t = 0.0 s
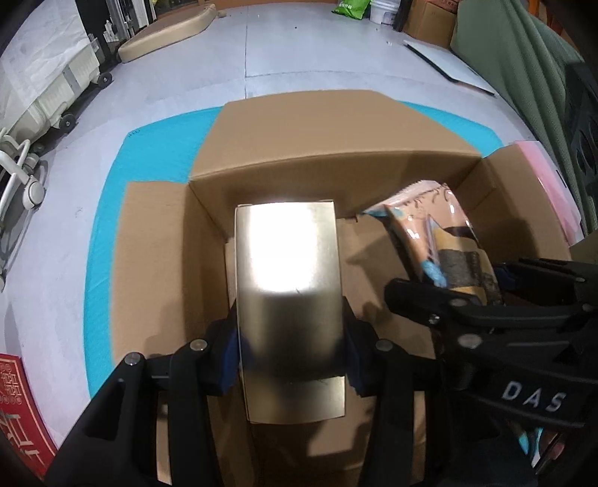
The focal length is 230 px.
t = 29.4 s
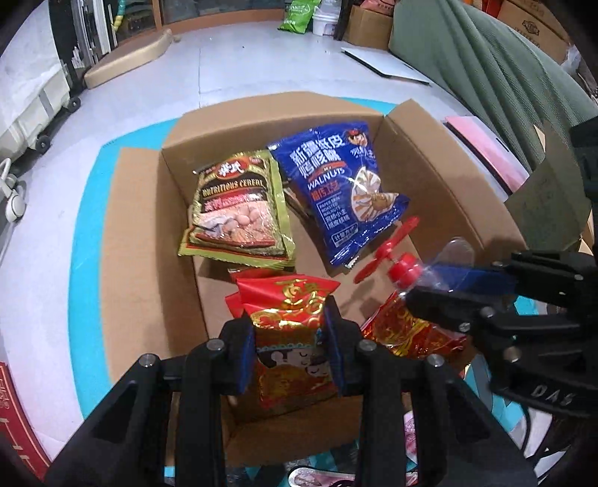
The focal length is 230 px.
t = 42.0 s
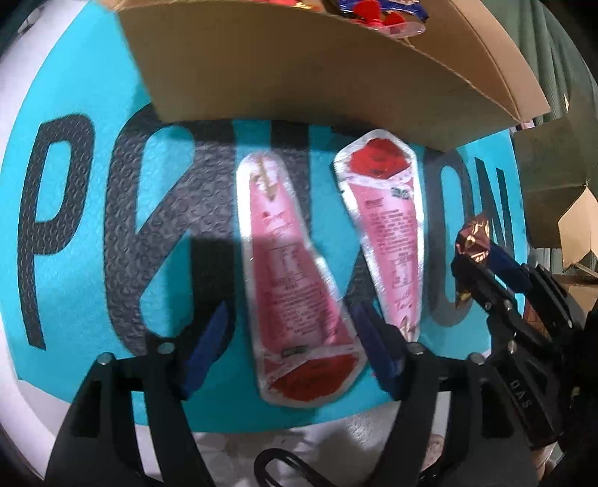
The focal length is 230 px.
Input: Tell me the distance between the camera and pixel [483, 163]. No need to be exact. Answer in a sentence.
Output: The estimated depth of pixel [483, 163] from the camera is 19 cm.
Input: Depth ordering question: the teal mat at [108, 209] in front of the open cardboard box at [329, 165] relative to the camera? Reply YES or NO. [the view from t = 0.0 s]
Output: NO.
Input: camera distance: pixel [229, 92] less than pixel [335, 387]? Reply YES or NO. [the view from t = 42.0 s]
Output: YES.
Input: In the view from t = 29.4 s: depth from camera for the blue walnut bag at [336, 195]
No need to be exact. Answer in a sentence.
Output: The depth at the blue walnut bag at [336, 195] is 17 cm.
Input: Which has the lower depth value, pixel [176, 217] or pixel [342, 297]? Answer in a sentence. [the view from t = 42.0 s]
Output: Looking at pixel [176, 217] and pixel [342, 297], the camera sits closer to pixel [176, 217].
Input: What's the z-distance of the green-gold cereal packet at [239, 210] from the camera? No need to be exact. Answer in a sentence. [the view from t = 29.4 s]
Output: The depth at the green-gold cereal packet at [239, 210] is 16 cm.
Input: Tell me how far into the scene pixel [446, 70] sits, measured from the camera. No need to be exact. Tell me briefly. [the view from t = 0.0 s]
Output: Pixel [446, 70] is at a depth of 38 cm.
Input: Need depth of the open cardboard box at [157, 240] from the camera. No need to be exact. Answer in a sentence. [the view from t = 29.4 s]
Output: As far as I can tell, the open cardboard box at [157, 240] is 13 cm from the camera.
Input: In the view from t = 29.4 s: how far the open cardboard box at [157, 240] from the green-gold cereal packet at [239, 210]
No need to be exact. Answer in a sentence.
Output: The distance separating the open cardboard box at [157, 240] and the green-gold cereal packet at [239, 210] is roughly 6 cm.
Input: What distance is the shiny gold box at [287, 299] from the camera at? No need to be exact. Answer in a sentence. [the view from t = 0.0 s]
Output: Measured from the camera, the shiny gold box at [287, 299] is 9 cm away.
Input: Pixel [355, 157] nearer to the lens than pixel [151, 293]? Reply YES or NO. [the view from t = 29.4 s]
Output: NO.
